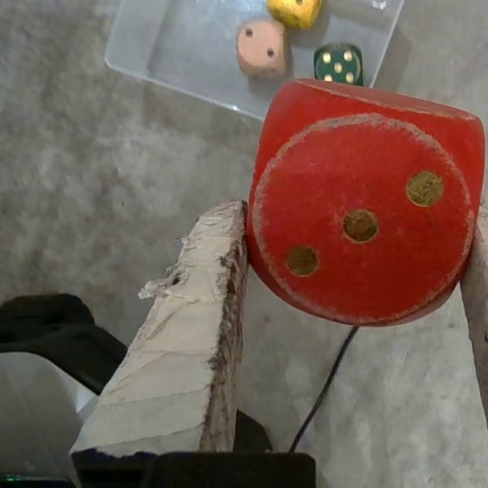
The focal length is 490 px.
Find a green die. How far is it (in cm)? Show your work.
Pixel: (337, 58)
Edge pixels: (314, 64), (362, 64)
Apparent size = 362 − 314 = 48 px
Physical size ≈ 4.9 cm
Depth = focal length × physical size / apparent size = 490 × 4.9 / 48 = 50.0 cm
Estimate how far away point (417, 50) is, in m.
0.540
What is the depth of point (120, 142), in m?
0.572
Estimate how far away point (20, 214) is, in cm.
58.9
